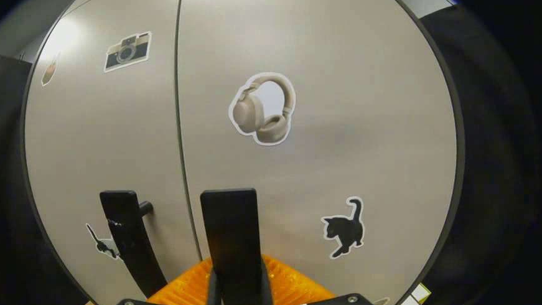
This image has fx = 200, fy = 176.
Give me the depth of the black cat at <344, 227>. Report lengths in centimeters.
I'd say 13.8 centimeters.
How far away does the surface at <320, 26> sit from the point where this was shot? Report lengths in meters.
Somewhere near 0.128 meters.
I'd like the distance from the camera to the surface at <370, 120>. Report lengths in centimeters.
13.4 centimeters or so.
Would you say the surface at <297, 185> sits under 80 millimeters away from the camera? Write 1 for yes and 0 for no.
0
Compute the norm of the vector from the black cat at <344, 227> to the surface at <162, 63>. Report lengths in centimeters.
About 19.9 centimeters.
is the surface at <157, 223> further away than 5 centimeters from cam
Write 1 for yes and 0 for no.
1
